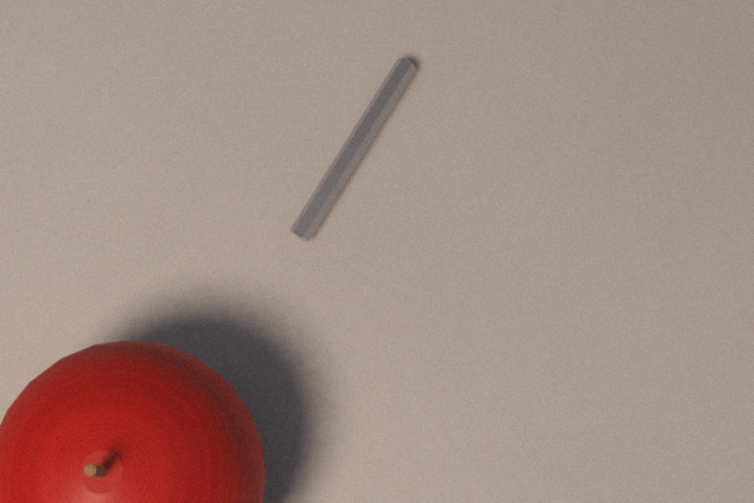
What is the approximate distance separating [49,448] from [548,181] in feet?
0.471

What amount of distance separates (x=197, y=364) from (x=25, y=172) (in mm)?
84

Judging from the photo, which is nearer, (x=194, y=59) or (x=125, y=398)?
(x=125, y=398)

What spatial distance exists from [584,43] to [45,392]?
0.543 ft

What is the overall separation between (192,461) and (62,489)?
27 millimetres

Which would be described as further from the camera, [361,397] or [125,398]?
[361,397]

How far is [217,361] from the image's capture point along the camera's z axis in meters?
0.337

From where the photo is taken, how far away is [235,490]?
0.286m

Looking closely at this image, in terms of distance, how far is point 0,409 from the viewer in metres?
0.335

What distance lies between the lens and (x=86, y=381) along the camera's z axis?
284mm

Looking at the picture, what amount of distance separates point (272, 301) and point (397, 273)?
3.2 cm

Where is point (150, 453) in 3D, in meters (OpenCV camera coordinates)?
(-0.047, 0.042, 0.277)

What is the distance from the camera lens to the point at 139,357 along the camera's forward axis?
0.291 m

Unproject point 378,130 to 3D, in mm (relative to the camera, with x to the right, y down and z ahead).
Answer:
(0, -31, 348)

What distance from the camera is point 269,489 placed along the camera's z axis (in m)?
0.330

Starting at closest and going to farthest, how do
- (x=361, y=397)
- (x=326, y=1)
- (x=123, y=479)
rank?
(x=123, y=479) < (x=361, y=397) < (x=326, y=1)

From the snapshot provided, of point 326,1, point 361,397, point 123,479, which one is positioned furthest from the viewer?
point 326,1

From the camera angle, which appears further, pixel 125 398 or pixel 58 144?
pixel 58 144

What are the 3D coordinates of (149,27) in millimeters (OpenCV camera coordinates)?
(-61, -60, 355)

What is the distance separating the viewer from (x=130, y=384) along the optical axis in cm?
28.3

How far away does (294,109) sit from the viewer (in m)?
0.350

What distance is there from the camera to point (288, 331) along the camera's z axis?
33.8 centimetres
